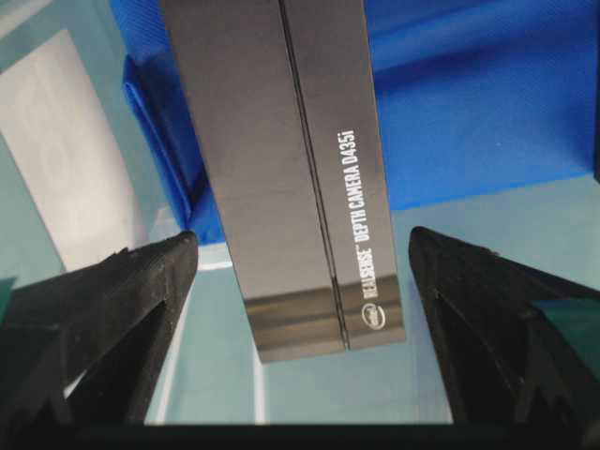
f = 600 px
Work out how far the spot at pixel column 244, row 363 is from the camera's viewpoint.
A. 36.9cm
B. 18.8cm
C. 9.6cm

A. 36.9cm

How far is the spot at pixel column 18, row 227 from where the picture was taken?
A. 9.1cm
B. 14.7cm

B. 14.7cm

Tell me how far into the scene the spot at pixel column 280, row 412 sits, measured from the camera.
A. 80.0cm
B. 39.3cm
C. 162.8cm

B. 39.3cm

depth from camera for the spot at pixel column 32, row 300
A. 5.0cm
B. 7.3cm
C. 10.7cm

C. 10.7cm

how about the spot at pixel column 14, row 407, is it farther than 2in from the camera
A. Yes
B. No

A. Yes

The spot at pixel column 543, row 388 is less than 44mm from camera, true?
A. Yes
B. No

B. No

